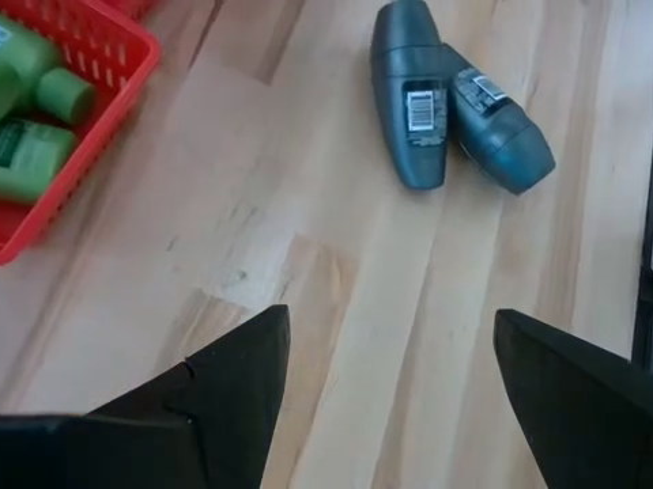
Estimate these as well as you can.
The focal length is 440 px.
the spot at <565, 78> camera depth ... 14 in.
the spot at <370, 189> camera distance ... 11 in.
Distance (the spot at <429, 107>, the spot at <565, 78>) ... 7 in.
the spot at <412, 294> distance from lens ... 11 in.
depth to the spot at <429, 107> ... 10 in.
